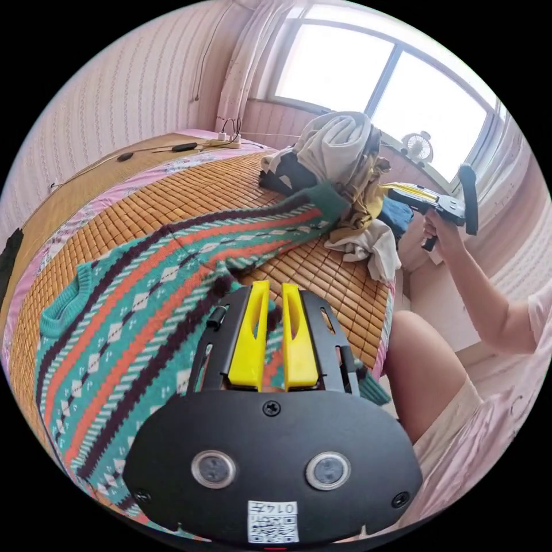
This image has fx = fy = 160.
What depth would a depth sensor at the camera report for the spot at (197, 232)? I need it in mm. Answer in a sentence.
The spot at (197, 232) lies at roughly 328 millimeters from the camera.
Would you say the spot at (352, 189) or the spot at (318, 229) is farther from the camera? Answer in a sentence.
Of the pair the spot at (352, 189) and the spot at (318, 229), the one farther out is the spot at (318, 229).
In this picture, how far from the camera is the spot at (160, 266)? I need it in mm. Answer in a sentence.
From the lens, the spot at (160, 266) is about 270 millimeters away.
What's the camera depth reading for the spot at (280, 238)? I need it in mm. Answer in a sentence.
The camera is separated from the spot at (280, 238) by 366 millimeters.
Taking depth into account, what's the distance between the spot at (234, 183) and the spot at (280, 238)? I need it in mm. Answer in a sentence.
The direct distance between the spot at (234, 183) and the spot at (280, 238) works out to 348 millimeters.
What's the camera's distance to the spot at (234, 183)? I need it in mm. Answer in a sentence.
The spot at (234, 183) has a depth from the camera of 525 millimeters.
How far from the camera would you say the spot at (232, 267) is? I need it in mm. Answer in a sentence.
Relative to the camera, the spot at (232, 267) sits at a depth of 290 millimeters.
